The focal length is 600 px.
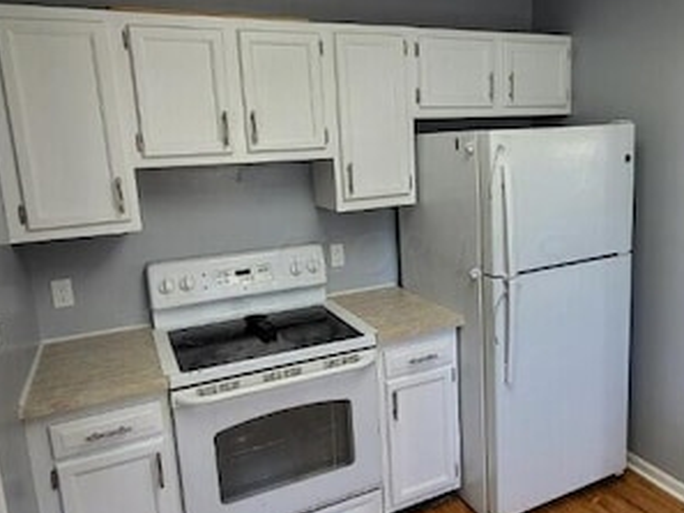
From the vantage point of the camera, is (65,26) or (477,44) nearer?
(65,26)

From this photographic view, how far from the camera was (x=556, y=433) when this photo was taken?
247cm

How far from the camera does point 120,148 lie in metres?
2.19

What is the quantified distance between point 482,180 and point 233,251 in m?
1.13

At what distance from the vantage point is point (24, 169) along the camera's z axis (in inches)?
82.3

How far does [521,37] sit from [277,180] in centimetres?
131

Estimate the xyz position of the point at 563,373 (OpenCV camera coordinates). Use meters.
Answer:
(0.94, 0.50, 2.42)

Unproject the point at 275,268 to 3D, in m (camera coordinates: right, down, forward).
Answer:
(-0.27, 0.05, 2.70)

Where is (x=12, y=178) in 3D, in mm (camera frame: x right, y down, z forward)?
(-1034, -252, 2079)

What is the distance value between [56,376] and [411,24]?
2.10m

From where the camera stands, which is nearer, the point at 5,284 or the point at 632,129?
the point at 5,284

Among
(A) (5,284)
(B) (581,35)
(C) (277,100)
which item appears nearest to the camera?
(A) (5,284)

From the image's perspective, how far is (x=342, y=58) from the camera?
2.41 metres

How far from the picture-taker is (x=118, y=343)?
8.04 ft

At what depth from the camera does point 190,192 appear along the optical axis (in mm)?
2600

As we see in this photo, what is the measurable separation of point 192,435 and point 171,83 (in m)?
1.23

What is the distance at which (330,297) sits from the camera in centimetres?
288

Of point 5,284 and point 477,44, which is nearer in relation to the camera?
point 5,284

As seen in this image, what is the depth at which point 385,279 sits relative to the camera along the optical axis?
3006mm

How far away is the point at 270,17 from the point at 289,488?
1885 mm

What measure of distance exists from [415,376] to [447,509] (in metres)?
0.69

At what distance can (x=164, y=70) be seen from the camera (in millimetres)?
2201

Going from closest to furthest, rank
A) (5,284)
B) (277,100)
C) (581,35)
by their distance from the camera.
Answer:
(5,284) < (277,100) < (581,35)
